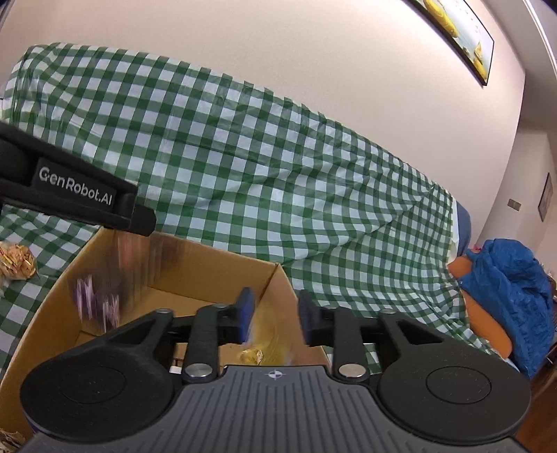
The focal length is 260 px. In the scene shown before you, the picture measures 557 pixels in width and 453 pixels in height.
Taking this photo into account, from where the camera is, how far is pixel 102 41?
0.469 metres

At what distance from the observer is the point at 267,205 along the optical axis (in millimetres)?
663

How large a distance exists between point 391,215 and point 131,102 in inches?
32.24

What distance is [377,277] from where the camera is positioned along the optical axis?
0.805 meters

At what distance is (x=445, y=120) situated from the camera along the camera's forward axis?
0.974 metres

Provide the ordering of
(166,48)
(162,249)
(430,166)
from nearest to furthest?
(162,249), (166,48), (430,166)

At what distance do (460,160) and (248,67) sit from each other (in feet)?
3.821

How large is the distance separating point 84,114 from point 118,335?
645 millimetres

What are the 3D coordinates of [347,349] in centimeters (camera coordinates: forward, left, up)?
(6.7, -2.0, -3.3)

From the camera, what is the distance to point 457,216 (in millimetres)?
1036

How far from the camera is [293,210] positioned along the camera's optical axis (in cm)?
67.9

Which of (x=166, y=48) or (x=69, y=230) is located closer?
(x=69, y=230)

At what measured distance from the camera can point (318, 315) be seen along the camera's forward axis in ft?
0.330

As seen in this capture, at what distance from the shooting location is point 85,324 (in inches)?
9.91

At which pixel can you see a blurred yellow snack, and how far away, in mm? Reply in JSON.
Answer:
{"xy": [268, 338], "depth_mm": 379}

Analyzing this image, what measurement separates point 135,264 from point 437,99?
51.19 inches

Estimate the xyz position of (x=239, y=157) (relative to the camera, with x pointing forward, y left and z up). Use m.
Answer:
(0.622, 0.090, 0.188)

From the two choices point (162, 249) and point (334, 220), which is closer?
point (162, 249)
